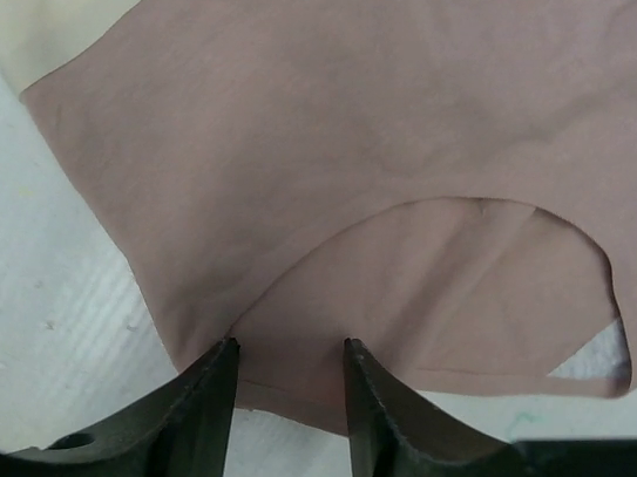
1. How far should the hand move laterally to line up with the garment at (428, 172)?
That's 4.4 cm to the right.
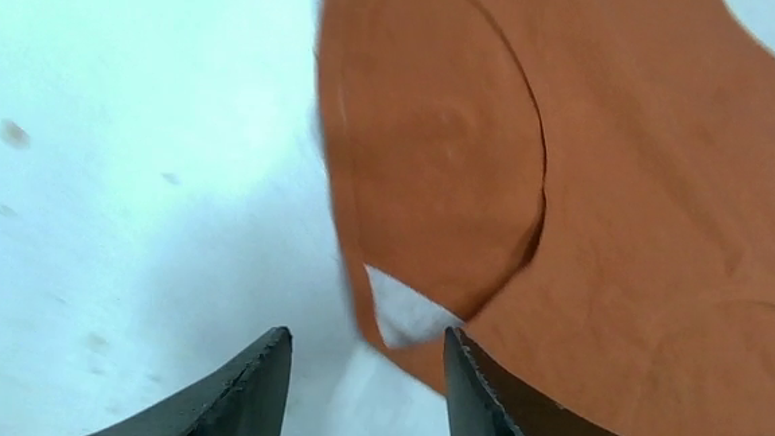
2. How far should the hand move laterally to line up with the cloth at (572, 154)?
That's 7.8 cm to the right.
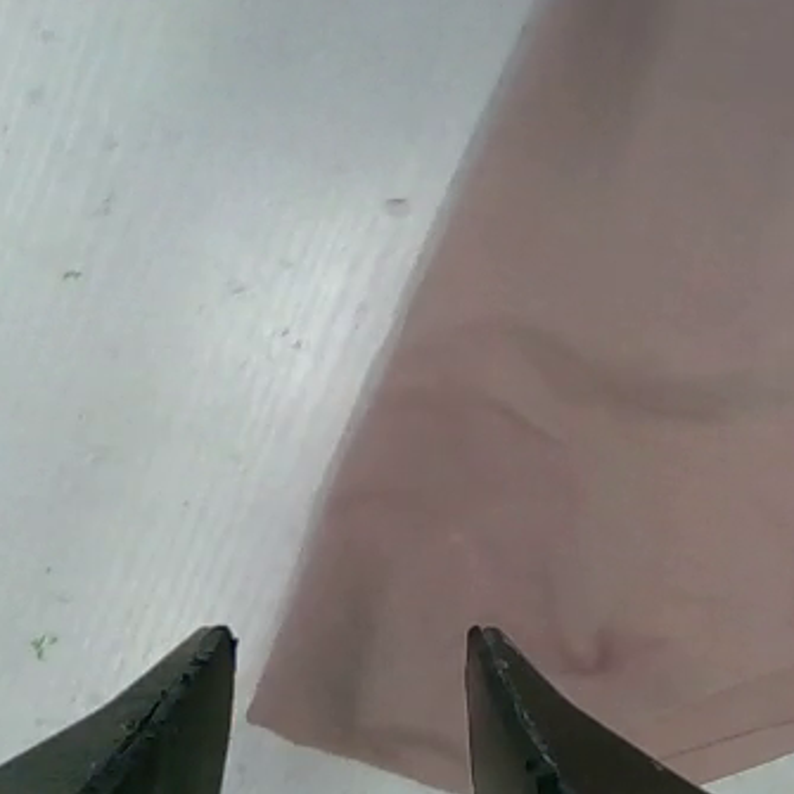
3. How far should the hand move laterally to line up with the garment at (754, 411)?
That's 9.1 cm to the right.
